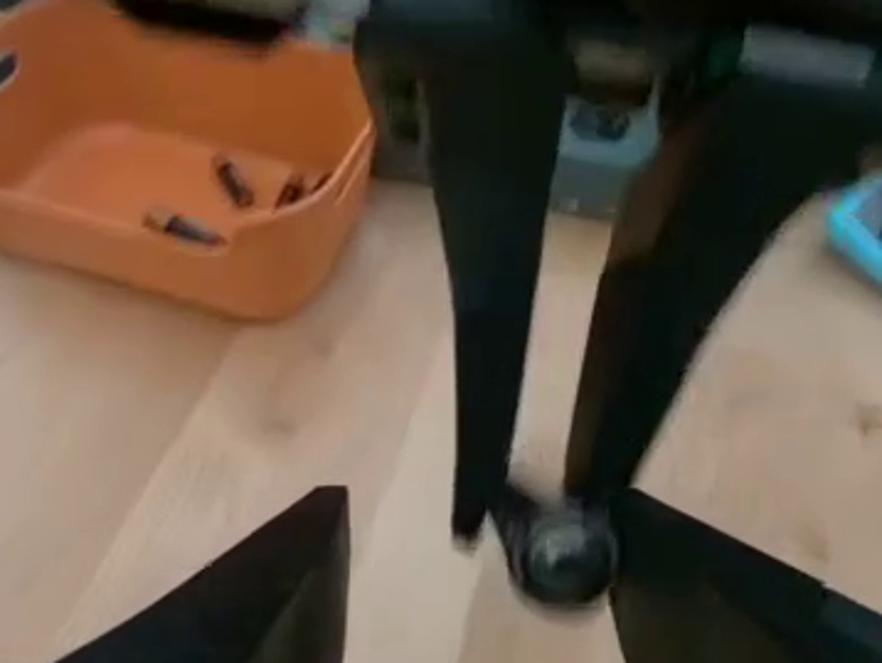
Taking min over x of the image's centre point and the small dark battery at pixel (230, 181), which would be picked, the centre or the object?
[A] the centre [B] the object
B
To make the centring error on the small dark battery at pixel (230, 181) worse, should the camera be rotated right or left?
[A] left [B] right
B
